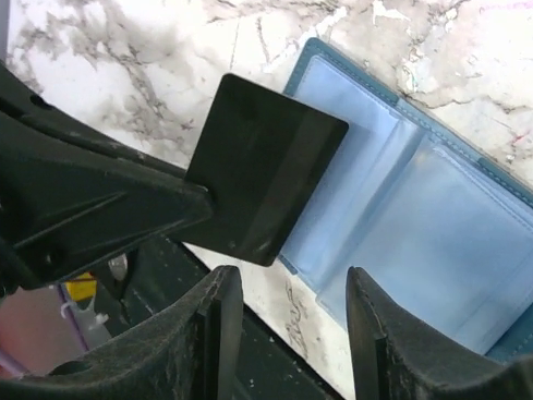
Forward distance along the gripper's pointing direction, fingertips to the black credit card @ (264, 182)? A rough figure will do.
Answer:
6 cm
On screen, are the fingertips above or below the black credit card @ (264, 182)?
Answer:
below
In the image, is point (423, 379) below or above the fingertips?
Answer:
below
